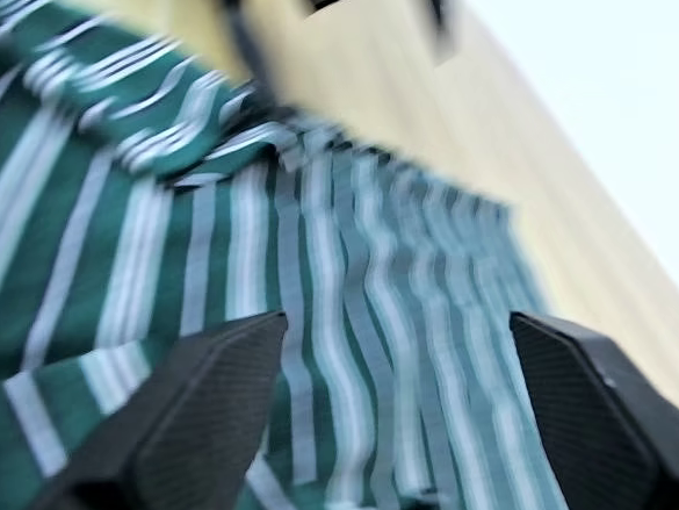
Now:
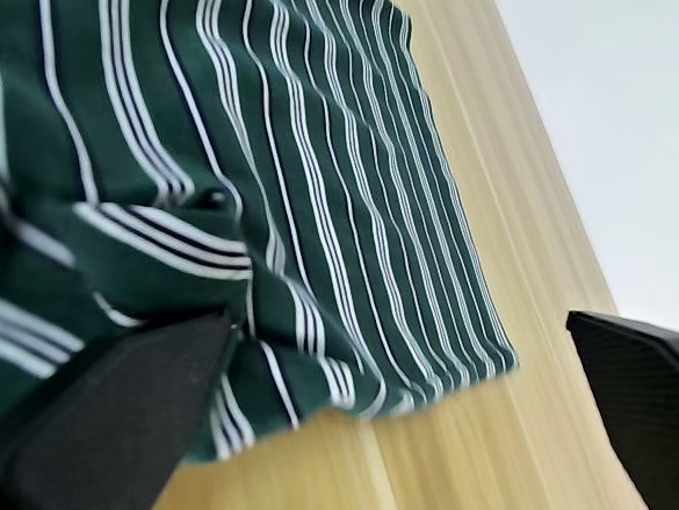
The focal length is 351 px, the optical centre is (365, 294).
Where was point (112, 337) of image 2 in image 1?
on the gripper
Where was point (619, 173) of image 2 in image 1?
out of view
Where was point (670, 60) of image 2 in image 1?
out of view
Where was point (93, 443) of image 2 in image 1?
on the gripper
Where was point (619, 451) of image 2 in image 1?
on the gripper
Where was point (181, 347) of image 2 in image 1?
on the gripper
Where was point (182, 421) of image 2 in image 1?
on the gripper
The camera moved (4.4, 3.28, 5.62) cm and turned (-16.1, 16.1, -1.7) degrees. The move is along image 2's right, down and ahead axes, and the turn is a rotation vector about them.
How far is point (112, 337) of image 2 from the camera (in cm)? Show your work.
Match in image 1: it moves with the camera, so can't triangulate
Depth ≈ 5.7 cm
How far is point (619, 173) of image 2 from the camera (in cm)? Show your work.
Match in image 1: out of view, so can't triangulate
Depth ≈ 55.3 cm
